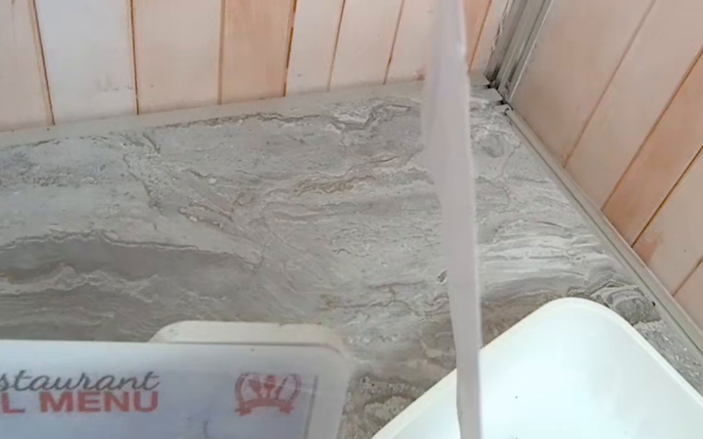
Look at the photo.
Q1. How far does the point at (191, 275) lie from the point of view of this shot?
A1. 47.2 centimetres

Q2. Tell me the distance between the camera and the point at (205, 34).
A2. 55.4 centimetres

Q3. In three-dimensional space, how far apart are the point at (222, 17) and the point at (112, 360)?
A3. 40.4 centimetres

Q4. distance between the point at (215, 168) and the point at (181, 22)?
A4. 11.8 centimetres

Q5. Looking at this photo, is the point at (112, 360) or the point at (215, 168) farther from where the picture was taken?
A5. the point at (215, 168)

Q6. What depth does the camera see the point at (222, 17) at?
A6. 55.0 centimetres

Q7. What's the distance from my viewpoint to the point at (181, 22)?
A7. 53.9 centimetres

